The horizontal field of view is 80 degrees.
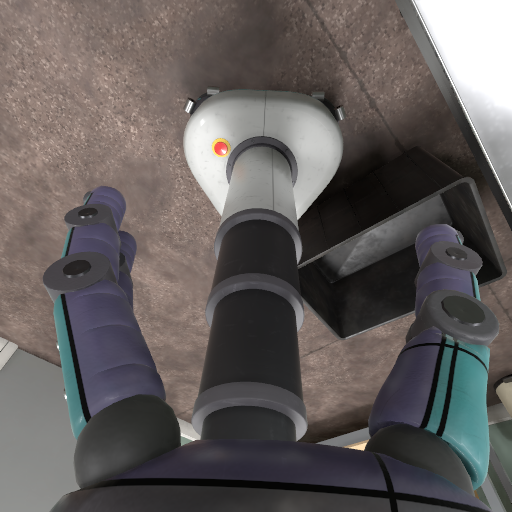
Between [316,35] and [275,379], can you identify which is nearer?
[275,379]

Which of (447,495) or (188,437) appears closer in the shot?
(447,495)

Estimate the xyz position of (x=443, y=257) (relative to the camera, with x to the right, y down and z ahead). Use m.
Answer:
(0.048, 0.000, 0.077)

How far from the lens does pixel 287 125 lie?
725mm

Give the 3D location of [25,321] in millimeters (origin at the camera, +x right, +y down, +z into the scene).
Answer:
(-1240, 352, 1631)

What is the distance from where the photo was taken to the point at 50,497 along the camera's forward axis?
153.8 cm

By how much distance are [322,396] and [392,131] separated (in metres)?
1.685

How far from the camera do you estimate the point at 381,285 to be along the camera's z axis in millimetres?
1195

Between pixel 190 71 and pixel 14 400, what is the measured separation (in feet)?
6.168

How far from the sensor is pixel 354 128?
0.969m

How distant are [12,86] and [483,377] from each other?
4.248ft

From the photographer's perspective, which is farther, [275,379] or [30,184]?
[30,184]

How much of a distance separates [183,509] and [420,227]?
1.328m

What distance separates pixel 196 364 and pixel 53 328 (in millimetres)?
810

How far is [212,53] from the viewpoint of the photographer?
85.9cm

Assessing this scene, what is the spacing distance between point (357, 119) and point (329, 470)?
107.1 cm

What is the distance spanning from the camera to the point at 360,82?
2.920ft

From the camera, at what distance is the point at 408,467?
0.117 feet

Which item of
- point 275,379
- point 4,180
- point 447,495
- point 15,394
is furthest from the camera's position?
point 15,394

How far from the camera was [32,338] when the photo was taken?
172.3 centimetres

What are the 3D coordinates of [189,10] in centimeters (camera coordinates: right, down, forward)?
(-17.6, -64.9, 80.2)

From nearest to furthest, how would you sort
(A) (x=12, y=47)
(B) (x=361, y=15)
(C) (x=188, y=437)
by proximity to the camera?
(B) (x=361, y=15) < (A) (x=12, y=47) < (C) (x=188, y=437)

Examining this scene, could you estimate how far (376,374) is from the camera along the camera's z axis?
1.826m
